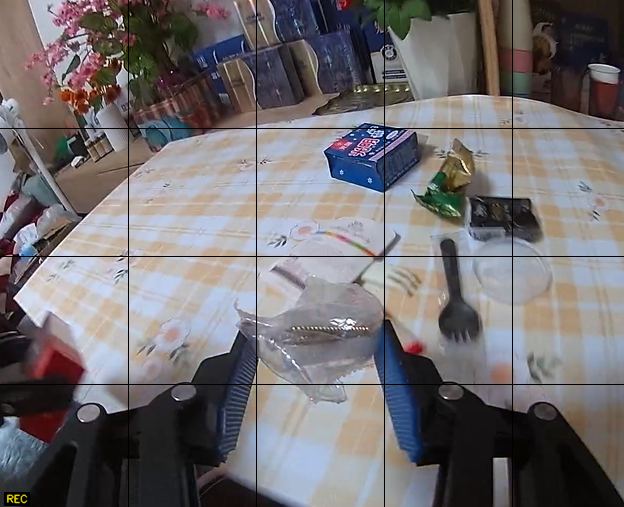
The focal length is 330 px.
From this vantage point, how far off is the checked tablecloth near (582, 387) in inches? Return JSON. {"estimate_in": 5.6}
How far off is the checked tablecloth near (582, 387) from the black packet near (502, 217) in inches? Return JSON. {"estimate_in": 6.3}
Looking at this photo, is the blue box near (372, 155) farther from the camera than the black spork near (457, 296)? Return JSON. {"estimate": true}
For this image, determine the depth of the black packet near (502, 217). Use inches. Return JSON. {"estimate_in": 9.8}
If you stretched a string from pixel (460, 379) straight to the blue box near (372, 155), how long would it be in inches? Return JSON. {"estimate_in": 9.6}
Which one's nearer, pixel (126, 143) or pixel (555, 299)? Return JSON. {"estimate": "pixel (555, 299)"}
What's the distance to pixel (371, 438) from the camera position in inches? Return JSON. {"estimate_in": 6.8}
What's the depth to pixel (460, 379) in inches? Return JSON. {"estimate_in": 7.2}
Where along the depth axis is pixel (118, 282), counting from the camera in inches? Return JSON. {"estimate_in": 14.3}
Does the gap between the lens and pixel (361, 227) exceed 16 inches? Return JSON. {"estimate": false}
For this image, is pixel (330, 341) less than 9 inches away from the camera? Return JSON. {"estimate": true}
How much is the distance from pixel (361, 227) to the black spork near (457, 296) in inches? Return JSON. {"estimate_in": 4.7}
